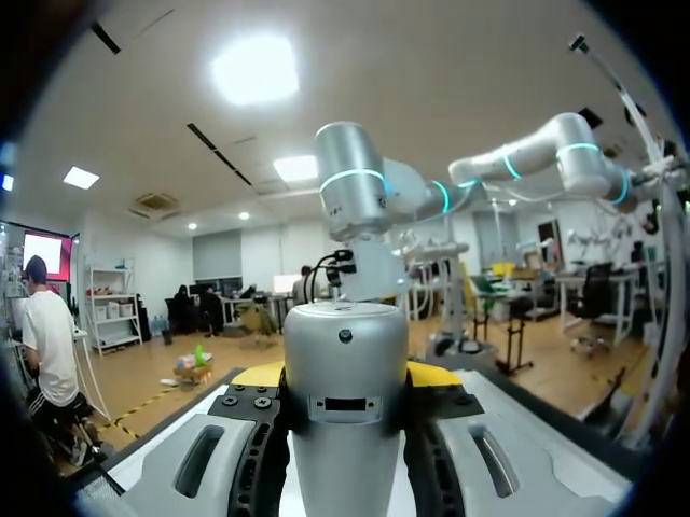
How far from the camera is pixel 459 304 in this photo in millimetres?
1929

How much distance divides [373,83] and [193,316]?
531.6 cm

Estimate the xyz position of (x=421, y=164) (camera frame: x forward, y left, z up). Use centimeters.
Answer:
(313.1, -107.4, 156.9)

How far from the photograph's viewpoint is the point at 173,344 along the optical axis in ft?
10.240

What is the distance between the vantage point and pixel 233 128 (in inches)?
72.47

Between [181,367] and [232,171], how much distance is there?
2.574 metres

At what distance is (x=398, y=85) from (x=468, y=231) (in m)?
3.720

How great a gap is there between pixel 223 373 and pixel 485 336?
3.034 metres

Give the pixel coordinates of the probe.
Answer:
(345, 400)

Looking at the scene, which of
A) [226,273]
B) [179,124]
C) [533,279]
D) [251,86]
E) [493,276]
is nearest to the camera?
[251,86]

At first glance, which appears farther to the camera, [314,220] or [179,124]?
[314,220]

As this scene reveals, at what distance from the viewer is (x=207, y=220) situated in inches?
162.04

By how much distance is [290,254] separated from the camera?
4879 millimetres

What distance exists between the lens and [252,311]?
3.213m

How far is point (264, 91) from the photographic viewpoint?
1380 millimetres

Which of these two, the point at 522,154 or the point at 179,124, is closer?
the point at 522,154

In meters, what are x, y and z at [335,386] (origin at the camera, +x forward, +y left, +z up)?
(0.070, 0.005, -0.041)

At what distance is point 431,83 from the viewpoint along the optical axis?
57.81 inches
